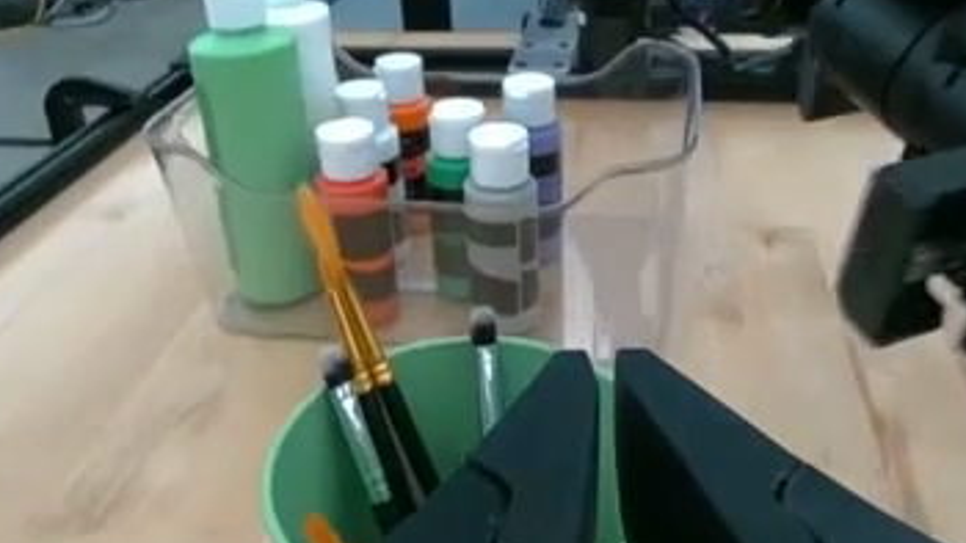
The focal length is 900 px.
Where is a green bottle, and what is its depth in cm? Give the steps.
Position in the image: (244, 53)
Edge pixels: (208, 146), (308, 127)
Size in the image = sqrt((308 - 208)^2 + (146 - 127)^2) = 102 px
Physical size ≈ 4.8 cm
Depth = focal length * physical size / size in the image = 900 * 4.8 / 102 = 42.4 cm
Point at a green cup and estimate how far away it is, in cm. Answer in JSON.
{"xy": [313, 486], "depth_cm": 19.9}
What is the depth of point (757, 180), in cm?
58.5
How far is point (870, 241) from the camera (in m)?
0.238
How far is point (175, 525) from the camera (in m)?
0.343
